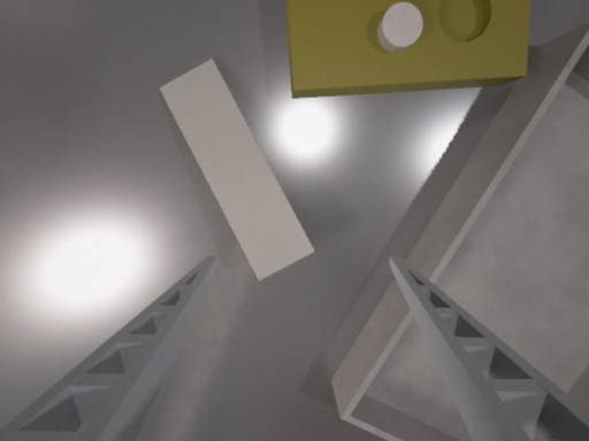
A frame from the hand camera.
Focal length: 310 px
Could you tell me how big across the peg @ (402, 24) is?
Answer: approximately 30 millimeters
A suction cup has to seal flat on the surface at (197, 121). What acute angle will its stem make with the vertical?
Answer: approximately 13°
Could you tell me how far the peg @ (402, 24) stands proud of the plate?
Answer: approximately 12 millimeters
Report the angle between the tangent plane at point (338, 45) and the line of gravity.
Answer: approximately 90°
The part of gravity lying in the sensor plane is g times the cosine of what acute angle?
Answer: approximately 80°
